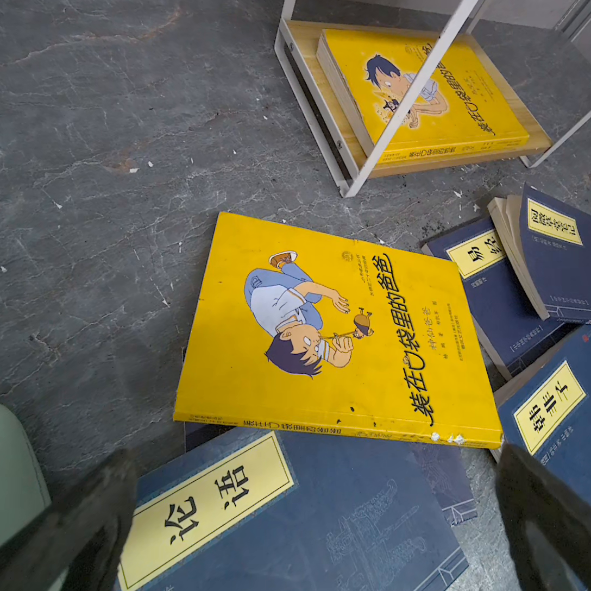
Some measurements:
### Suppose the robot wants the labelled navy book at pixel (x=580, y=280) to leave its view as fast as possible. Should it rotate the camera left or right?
Left.

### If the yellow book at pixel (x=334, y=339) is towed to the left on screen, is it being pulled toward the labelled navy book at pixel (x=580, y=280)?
No.

